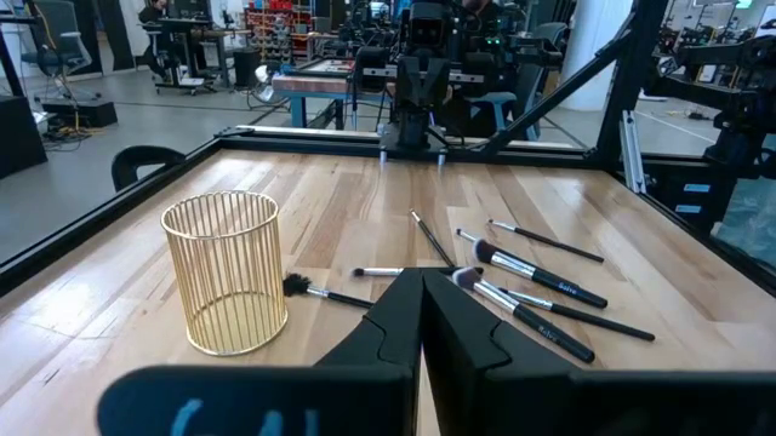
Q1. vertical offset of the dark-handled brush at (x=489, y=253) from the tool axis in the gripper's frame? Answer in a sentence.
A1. For the arm to point straight at the dark-handled brush at (x=489, y=253), its up/down shift in gripper coordinates is 118 mm down.

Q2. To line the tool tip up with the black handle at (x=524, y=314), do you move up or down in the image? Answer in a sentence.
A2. In the wrist camera frame, the gripper points at the black handle at (x=524, y=314) by going down.

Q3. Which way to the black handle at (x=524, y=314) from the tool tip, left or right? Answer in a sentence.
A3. To line up with the black handle at (x=524, y=314), the gripper must shift right.

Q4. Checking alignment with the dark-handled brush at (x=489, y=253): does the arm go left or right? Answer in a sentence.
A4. To grasp the dark-handled brush at (x=489, y=253), the jaws have to slide right.

